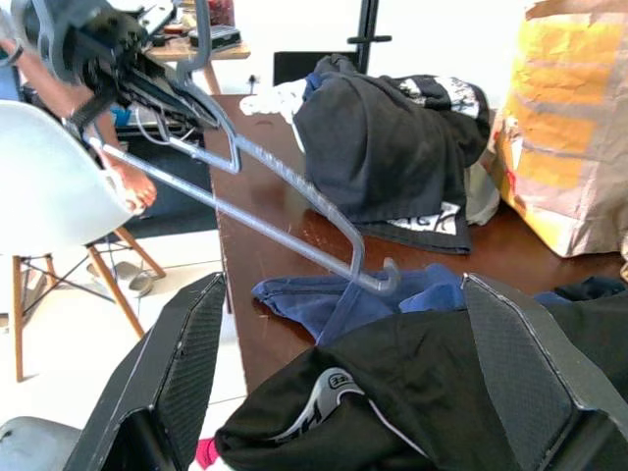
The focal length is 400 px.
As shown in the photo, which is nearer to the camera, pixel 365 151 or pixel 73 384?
pixel 365 151

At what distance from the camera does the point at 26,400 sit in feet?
3.532

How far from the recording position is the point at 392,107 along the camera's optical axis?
50.0 centimetres

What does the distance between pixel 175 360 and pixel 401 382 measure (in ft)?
0.640

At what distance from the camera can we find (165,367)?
0.238 feet

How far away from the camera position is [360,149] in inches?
18.72

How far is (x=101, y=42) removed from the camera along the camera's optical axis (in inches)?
10.54

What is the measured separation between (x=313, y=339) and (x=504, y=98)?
0.387 m

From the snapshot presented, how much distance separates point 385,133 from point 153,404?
45.1 centimetres

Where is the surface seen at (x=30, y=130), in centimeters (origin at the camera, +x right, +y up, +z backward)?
(-54.6, 19.7, -75.6)

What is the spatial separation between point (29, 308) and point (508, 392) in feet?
5.206

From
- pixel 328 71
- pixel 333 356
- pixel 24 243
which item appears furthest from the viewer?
pixel 24 243

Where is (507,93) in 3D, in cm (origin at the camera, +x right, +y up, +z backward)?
(24.1, 17.4, -48.9)

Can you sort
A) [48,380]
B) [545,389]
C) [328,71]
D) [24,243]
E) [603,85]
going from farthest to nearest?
[48,380], [24,243], [328,71], [603,85], [545,389]

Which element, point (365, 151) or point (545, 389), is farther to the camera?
point (365, 151)

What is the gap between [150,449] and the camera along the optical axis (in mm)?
68

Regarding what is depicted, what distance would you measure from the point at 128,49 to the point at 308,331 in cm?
26.2

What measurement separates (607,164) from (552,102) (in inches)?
3.48

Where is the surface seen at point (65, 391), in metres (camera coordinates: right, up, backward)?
(-0.695, -0.441, -1.097)

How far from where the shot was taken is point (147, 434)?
0.221ft

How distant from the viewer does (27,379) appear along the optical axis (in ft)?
3.697

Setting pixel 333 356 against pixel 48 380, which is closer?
pixel 333 356

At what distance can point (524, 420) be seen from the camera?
0.080 meters
